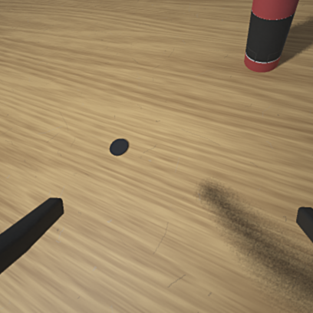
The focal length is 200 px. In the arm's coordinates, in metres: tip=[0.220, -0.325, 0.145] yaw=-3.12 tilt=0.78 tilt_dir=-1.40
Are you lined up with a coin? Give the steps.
Coin: pixel (119, 146)
Spot straight below the gripper: (195, 229)
Error right in the picture ≈ -0.085 m
Error up in the picture ≈ 0.081 m
Picture right, in the arm's axes = (cos(yaw), sin(yaw)) = (cos(-3.12), sin(-3.12)) = (-1.000, -0.022)
Picture up, in the arm's axes = (-sin(yaw), cos(yaw)) = (0.022, -1.000)
Move = error right * picture right + error up * picture up = -0.085 * (-1.000, -0.022) + 0.081 * (0.022, -1.000) = (0.087, -0.079) m
Target = tip + move = (0.220, -0.325) + (0.087, -0.079) = (0.307, -0.404) m
Length of the move = sqrt(0.087^2 + (-0.079)^2) = 0.118 m
Lined up (within 0.02 m)? 0.118 >= 0.02, so no
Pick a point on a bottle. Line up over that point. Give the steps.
Bottle: pixel (274, 8)
Spot straight below the gripper: (195, 229)
Error right in the picture ≈ 0.081 m
Error up in the picture ≈ 0.182 m
Picture right, in the arm's axes = (cos(yaw), sin(yaw)) = (cos(-3.12), sin(-3.12)) = (-1.000, -0.022)
Picture up, in the arm's axes = (-sin(yaw), cos(yaw)) = (0.022, -1.000)
Move = error right * picture right + error up * picture up = 0.081 * (-1.000, -0.022) + 0.182 * (0.022, -1.000) = (-0.077, -0.184) m
Target = tip + move = (0.220, -0.325) + (-0.077, -0.184) = (0.143, -0.509) m
Length of the move = sqrt((-0.077)^2 + (-0.184)^2) = 0.199 m
Lined up already (within 0.02 m)? 0.199 >= 0.02, so no
